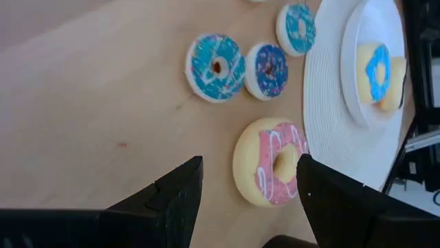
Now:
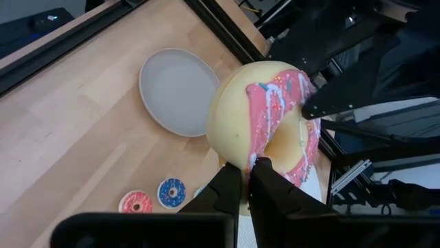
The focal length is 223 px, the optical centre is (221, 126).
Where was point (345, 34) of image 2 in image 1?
moved
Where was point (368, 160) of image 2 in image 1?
out of view
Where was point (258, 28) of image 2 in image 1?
out of view
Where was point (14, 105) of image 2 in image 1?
out of view
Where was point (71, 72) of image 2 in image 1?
out of view
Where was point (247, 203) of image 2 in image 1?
on the gripper
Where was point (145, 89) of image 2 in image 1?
out of view
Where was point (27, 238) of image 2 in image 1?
out of view
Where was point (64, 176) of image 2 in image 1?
out of view
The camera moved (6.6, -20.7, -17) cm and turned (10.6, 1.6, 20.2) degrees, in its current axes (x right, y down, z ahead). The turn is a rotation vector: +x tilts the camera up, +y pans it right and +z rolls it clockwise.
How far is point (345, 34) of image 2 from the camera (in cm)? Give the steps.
Match in image 1: it moved, so can't triangulate
Estimated depth ≈ 16.0 cm
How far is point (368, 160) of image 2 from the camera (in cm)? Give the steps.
Match in image 1: out of view, so can't triangulate
Estimated depth ≈ 66.7 cm
